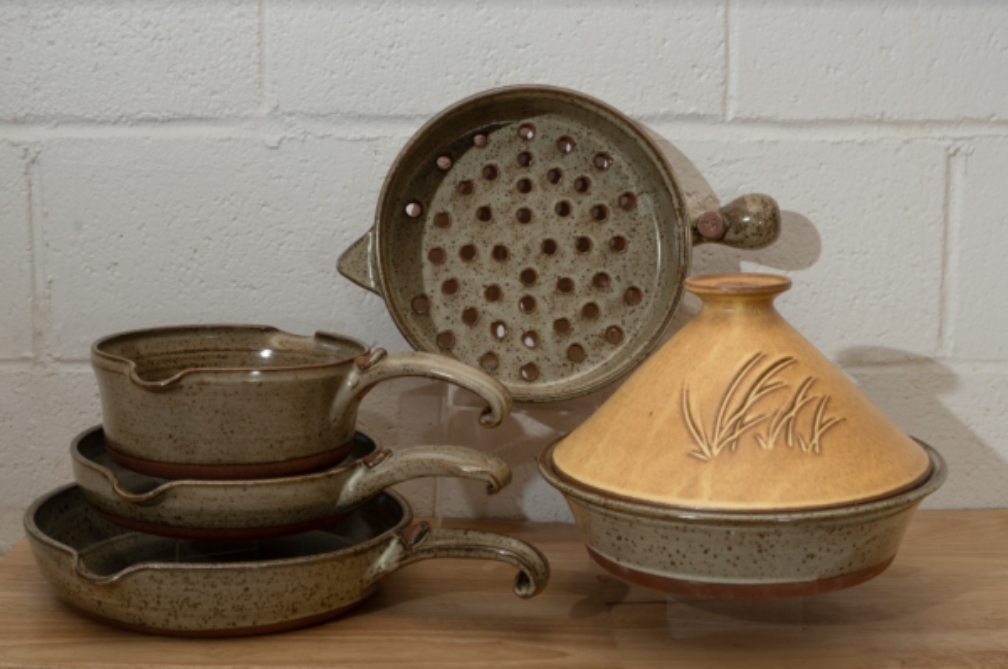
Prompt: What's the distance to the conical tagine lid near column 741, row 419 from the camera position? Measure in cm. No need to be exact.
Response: 113

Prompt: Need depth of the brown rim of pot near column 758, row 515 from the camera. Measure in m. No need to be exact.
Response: 1.08

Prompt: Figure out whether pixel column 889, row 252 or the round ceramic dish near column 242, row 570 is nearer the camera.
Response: round ceramic dish near column 242, row 570

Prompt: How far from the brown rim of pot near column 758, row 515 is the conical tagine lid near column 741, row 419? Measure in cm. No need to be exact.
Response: 8

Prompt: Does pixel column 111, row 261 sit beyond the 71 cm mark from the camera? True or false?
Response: true

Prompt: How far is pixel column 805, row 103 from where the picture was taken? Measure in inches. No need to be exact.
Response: 57

